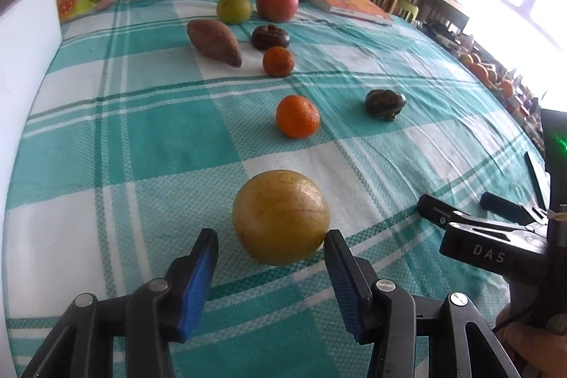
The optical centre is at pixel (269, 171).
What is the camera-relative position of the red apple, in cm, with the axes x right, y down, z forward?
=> (1.3, -24.3, 32.4)
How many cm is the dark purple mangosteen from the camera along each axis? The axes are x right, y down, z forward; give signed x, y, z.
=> (0.3, -15.1, 27.1)
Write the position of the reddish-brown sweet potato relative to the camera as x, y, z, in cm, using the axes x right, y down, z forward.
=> (-5.4, -12.6, 23.4)
